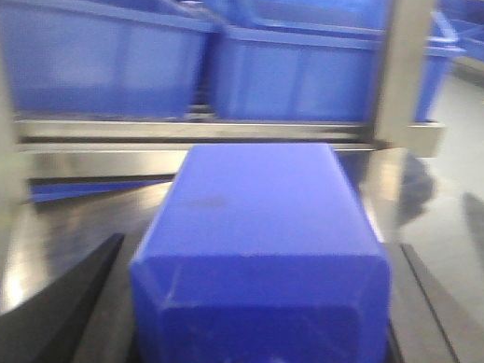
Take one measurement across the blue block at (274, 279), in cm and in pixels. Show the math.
Actual size: about 4.3 cm
Edge pixels: (131, 279), (389, 279)
Apparent size = 389 - 131 = 258 px
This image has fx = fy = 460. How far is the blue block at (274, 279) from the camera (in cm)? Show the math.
Distance from the camera = focal length * actual size / apparent size = 460 * 4.3 / 258 = 7.7 cm
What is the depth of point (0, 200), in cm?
60.7
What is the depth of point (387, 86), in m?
0.781
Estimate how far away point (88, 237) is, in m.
0.559
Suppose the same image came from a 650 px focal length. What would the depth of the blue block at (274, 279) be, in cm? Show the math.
Distance from the camera = focal length * actual size / apparent size = 650 * 4.3 / 258 = 10.8 cm
